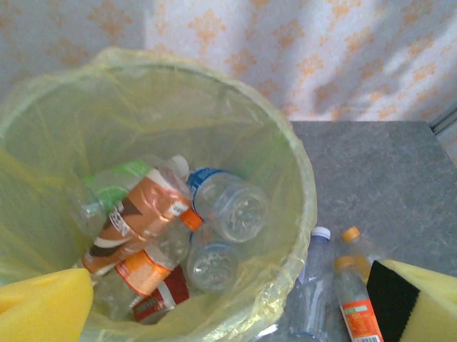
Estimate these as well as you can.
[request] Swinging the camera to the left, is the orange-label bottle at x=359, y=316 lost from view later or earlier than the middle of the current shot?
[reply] earlier
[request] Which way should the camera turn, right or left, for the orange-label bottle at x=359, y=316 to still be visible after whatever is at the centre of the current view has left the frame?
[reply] right
